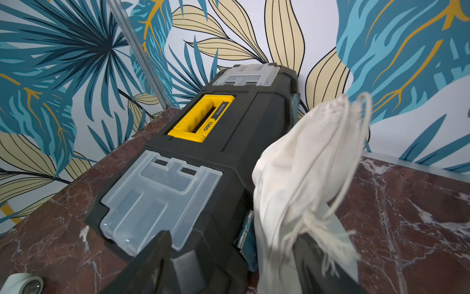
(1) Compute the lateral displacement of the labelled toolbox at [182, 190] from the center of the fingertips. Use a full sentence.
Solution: The side offset from the fingertips to the labelled toolbox at [182, 190] works out to 55 millimeters to the left.
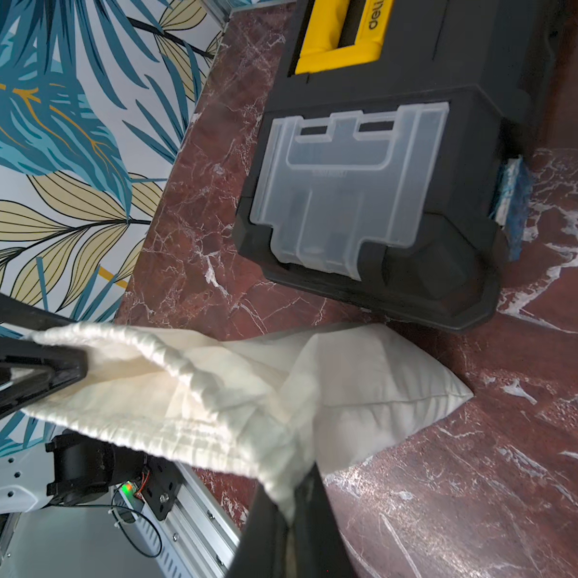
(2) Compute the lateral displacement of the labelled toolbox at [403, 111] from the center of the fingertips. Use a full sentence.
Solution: The side offset from the fingertips to the labelled toolbox at [403, 111] works out to 69 millimeters to the right.
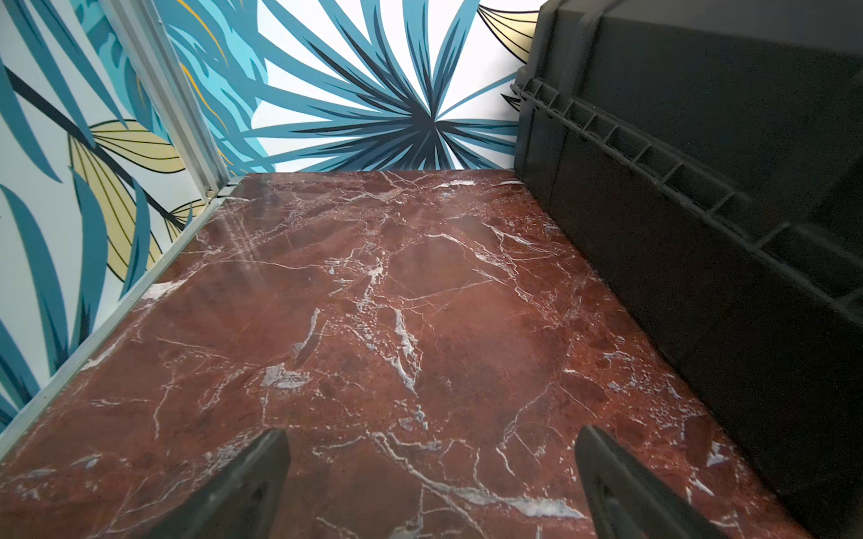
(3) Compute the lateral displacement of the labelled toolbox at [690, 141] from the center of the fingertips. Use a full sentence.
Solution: The side offset from the fingertips to the labelled toolbox at [690, 141] works out to 146 millimeters to the right.
